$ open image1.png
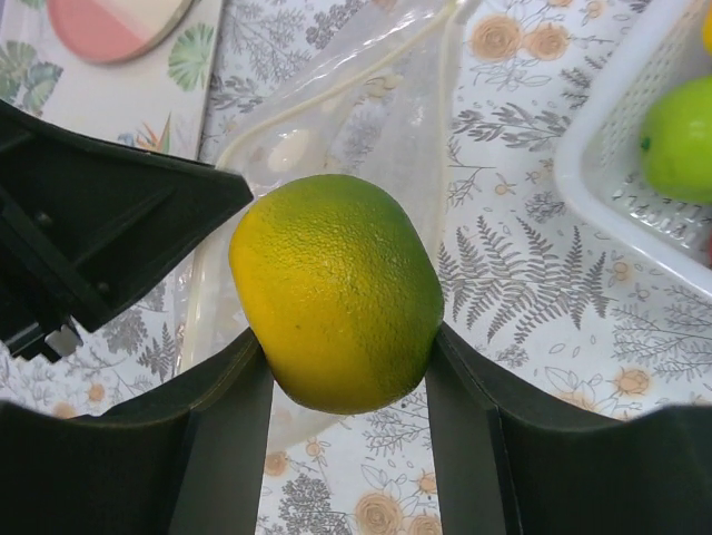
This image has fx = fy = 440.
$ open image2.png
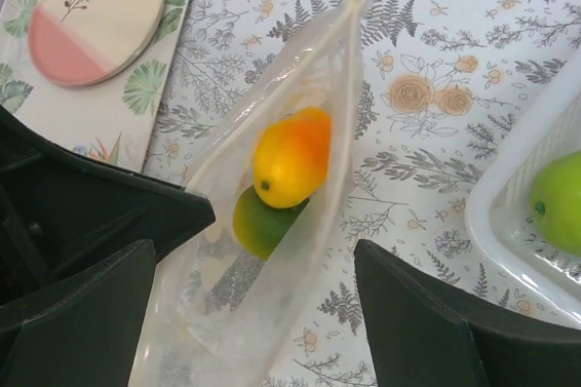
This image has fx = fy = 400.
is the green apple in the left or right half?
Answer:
right
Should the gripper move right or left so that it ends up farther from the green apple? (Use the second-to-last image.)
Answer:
left
